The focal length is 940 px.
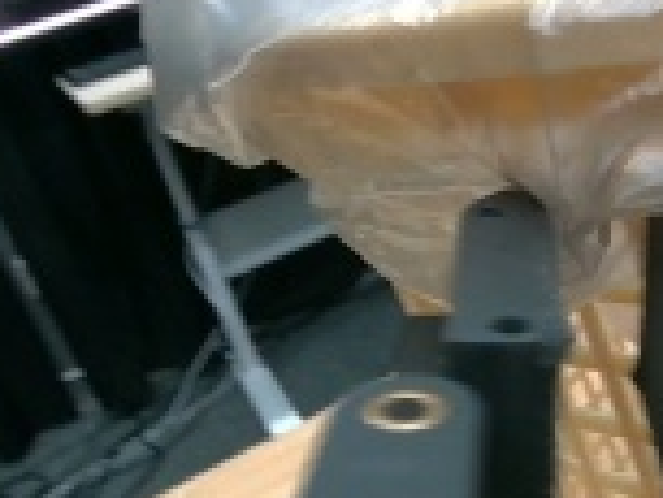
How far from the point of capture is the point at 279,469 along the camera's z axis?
526 mm

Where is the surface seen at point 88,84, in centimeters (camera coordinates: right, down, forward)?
(-39.7, -27.9, 169.9)

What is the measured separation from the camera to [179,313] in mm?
2091

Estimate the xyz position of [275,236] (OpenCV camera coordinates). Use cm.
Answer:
(-11.0, -2.8, 208.3)

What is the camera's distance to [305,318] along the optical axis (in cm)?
231.4

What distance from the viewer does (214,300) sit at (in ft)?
6.492

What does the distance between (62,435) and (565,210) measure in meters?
2.160

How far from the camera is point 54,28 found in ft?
5.995

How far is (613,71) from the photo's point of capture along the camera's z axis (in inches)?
3.55

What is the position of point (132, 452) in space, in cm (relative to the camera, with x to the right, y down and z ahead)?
(-38.6, 41.0, 199.8)

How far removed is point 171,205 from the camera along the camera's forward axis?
202.4 centimetres

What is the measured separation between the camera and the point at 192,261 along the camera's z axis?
1.975m

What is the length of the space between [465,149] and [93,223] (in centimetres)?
198.8

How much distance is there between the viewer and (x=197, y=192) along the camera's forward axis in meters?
2.094

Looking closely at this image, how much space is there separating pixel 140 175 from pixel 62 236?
195 mm

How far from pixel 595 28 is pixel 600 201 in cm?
1.9
